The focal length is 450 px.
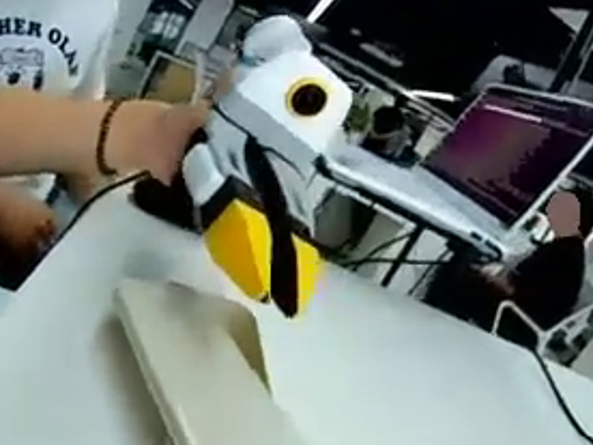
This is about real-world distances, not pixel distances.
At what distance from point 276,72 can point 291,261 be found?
0.115m

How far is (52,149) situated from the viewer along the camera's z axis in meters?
0.336

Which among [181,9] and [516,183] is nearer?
[516,183]

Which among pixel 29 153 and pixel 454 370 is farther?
pixel 454 370

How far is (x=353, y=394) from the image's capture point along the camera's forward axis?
0.972 feet

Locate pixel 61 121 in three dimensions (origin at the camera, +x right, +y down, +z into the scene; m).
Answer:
(-0.193, -0.090, 0.335)

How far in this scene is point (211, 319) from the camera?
0.246 metres

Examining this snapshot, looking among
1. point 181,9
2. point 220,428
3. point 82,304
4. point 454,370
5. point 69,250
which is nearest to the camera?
point 220,428

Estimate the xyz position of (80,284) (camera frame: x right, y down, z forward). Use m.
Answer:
(-0.139, 0.035, 0.265)

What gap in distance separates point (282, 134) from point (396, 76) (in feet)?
17.306

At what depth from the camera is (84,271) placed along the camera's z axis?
0.281 m

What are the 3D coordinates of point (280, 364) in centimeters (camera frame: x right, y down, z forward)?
(-1.1, 9.4, 29.1)

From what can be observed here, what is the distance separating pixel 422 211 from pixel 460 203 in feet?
0.583

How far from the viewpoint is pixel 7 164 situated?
0.340m

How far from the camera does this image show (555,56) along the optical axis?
355.8 centimetres

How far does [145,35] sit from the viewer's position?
15.889ft

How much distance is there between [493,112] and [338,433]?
0.663 m

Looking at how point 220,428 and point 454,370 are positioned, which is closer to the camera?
point 220,428

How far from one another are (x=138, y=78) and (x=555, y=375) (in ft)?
16.750

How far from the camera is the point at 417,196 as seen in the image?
545 mm

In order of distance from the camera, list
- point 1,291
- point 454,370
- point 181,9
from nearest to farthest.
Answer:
point 1,291 < point 454,370 < point 181,9

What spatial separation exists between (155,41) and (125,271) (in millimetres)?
5323

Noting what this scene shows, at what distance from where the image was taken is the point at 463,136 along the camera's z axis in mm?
769
